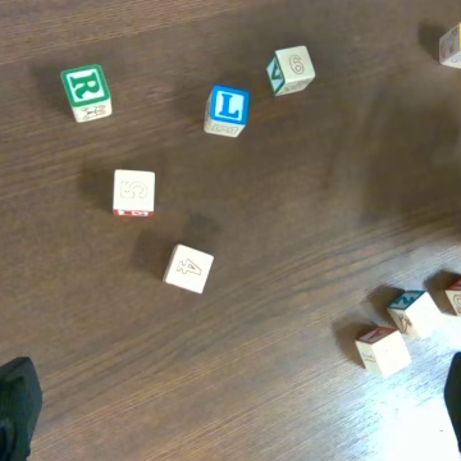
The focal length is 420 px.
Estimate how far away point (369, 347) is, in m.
0.358
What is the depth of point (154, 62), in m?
0.364
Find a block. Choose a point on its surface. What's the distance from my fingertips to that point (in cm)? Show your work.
Where the fingertips would meet: pixel (241, 378), depth ≈ 9.5 cm
Block: pixel (83, 78), depth ≈ 31.6 cm
Ahead = object depth − fingertip depth = 31.6 − 9.5 = 22.1 cm
Right of the fingertips ≈ -12.3 cm
Down from the fingertips ≈ -15.0 cm
Straight-line distance = √(ahead² + right² + down²) = √(22.1² + (-12.3)² + (-15.0)²) = 29.4 cm
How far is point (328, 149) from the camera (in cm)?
39.8
